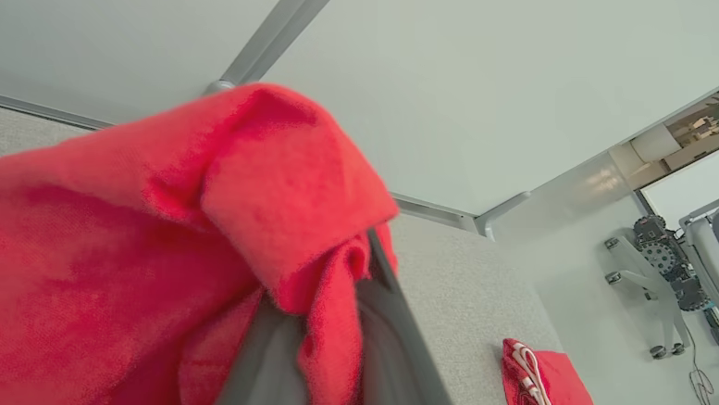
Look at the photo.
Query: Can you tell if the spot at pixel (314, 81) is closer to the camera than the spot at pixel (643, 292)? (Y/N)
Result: Y
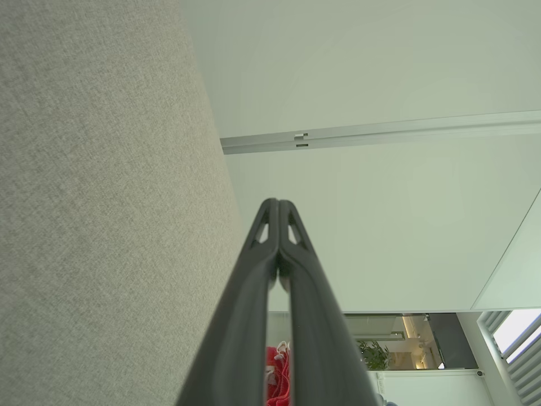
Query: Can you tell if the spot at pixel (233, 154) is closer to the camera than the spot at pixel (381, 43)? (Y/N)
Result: N
